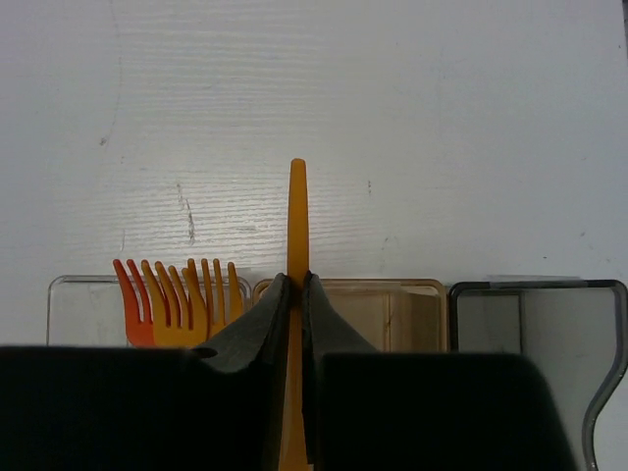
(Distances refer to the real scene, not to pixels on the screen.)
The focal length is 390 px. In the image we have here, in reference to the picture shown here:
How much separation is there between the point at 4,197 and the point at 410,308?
0.780ft

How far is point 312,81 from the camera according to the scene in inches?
9.00

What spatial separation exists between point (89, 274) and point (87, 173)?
2.26 inches

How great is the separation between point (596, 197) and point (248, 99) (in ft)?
0.724

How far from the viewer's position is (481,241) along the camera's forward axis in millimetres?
228

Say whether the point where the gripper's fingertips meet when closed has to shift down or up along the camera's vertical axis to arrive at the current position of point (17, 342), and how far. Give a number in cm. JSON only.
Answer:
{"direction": "down", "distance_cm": 3.9}

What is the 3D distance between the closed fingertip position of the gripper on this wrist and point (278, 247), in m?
0.074

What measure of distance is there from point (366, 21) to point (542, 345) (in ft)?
0.724

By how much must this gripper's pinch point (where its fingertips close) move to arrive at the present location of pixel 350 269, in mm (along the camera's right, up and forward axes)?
(27, 0, 73)

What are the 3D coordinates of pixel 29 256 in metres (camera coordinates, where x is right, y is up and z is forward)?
(-0.159, -0.008, 0.212)

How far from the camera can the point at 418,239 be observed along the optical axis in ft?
0.742

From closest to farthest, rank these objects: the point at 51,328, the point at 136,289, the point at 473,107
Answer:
the point at 136,289 < the point at 51,328 < the point at 473,107

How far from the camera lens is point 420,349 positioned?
208mm

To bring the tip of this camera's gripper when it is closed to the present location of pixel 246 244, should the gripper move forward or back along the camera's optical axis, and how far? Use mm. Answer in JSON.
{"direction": "forward", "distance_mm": 70}

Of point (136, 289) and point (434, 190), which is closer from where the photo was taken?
point (136, 289)

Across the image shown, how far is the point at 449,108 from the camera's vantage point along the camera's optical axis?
0.233 m

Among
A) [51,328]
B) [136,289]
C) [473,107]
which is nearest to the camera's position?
[136,289]

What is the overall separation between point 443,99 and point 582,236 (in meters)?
0.120

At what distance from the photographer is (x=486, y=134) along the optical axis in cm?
23.3

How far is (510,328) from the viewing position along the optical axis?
0.225m

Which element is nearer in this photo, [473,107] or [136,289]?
[136,289]

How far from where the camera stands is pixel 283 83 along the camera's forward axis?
0.227 meters

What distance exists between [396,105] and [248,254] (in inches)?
4.94

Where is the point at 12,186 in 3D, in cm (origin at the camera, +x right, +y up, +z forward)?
(-17.0, 3.1, 21.4)

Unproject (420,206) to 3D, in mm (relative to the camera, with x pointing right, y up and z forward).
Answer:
(63, 21, 228)

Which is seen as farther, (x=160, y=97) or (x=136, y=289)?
(x=160, y=97)

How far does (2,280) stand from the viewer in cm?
21.0
